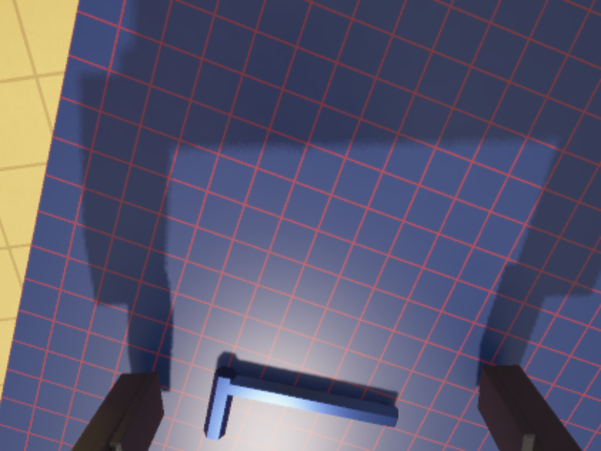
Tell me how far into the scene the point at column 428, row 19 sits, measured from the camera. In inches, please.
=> 4.3 in
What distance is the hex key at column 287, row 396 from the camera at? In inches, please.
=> 5.1 in
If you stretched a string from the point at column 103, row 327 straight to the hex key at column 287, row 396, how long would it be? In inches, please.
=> 2.1 in
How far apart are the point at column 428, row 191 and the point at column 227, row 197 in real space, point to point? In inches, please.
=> 2.0 in
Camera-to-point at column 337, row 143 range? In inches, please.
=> 4.6 in
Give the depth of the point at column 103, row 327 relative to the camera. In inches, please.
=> 5.2 in
